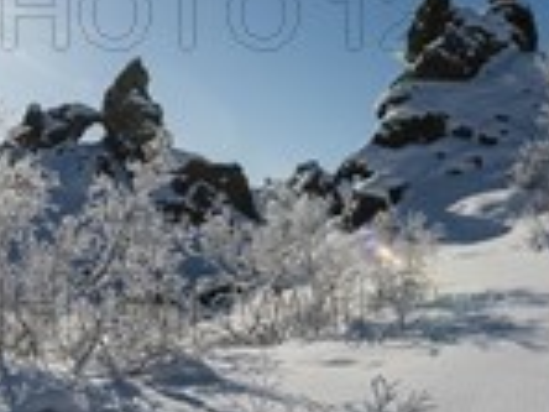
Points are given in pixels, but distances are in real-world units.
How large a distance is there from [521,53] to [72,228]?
194 feet

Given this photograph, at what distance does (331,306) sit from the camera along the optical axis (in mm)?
16776

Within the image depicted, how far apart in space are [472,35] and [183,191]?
2331 centimetres

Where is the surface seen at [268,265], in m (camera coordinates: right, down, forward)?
(-0.08, 0.93, 18.08)

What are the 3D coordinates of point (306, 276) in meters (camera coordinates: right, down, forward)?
(0.50, 1.08, 17.62)

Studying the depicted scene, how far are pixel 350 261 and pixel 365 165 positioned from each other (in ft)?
145

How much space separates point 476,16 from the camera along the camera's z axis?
68.9 metres

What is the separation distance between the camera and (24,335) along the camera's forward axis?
12482 millimetres

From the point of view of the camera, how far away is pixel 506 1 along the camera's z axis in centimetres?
7149

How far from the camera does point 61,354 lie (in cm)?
1238

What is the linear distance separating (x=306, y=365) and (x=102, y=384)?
95.0 inches

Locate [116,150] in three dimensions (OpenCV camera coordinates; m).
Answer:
(-8.54, -3.06, 61.92)

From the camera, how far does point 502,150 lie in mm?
59516

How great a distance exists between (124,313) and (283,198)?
23.8 feet

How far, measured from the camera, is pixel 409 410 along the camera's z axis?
7843 millimetres

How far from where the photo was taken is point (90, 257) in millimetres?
14344

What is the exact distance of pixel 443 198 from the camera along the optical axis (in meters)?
56.2
